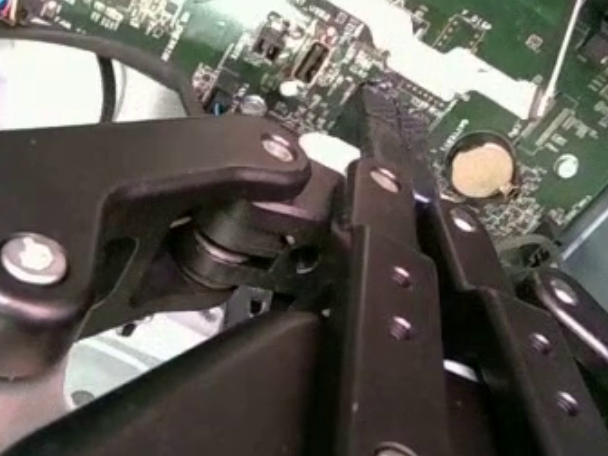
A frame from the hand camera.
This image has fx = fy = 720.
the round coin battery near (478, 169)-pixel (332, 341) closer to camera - pixel (332, 341)
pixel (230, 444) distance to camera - 2.7 inches
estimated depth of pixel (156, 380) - 2.8 inches
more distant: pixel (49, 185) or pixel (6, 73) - pixel (6, 73)
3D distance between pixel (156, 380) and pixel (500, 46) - 6.6 inches
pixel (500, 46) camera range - 8.1 inches
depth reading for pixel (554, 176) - 9.0 inches
